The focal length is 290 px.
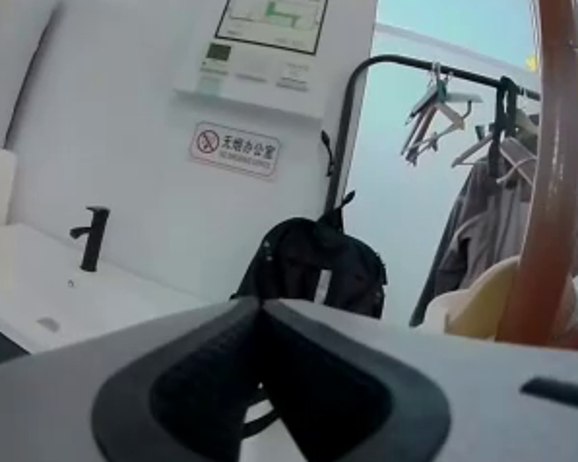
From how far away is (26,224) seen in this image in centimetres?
76.1

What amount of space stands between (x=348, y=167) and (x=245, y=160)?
275mm

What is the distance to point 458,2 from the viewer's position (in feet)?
3.400

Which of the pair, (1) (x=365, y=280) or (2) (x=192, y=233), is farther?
(2) (x=192, y=233)

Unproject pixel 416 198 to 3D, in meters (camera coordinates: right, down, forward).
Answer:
(0.473, -0.106, 1.053)

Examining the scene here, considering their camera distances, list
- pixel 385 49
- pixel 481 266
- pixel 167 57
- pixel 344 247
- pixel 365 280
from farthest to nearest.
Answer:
pixel 385 49
pixel 481 266
pixel 167 57
pixel 344 247
pixel 365 280

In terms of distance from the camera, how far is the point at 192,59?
694 mm

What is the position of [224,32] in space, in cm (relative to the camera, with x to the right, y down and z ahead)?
(-18.0, -55.7, 68.5)

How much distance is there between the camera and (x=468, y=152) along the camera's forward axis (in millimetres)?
840

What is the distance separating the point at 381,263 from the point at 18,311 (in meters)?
0.717

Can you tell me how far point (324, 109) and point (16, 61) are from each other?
1.035 m

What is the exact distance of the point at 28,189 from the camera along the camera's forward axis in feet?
2.467

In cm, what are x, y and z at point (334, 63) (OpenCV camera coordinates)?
(13.1, -44.2, 69.3)

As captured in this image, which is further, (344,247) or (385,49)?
(385,49)

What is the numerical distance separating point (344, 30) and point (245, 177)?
1.654 ft

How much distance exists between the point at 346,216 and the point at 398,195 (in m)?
0.212

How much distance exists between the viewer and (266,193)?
2.523 ft

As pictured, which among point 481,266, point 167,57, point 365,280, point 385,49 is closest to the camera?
point 365,280

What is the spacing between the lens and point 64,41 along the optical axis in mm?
704

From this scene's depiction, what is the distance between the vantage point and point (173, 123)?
0.747 m

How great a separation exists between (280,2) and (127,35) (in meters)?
0.509

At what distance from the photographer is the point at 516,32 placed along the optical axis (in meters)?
1.048

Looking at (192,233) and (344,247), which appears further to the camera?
(192,233)
